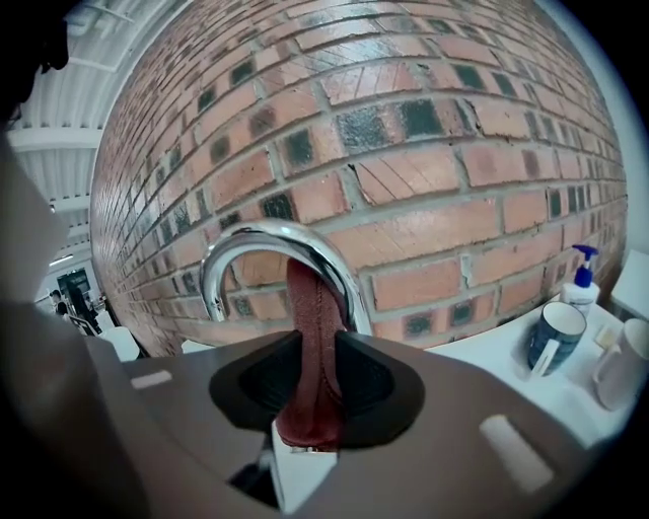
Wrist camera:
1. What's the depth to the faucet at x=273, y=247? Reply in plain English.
0.096 m from the camera.
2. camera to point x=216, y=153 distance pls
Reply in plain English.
Maybe 0.169 m.
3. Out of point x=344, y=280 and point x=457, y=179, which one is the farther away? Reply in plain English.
Point x=457, y=179 lies farther out.
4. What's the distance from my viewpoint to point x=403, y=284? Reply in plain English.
Roughly 0.168 m.
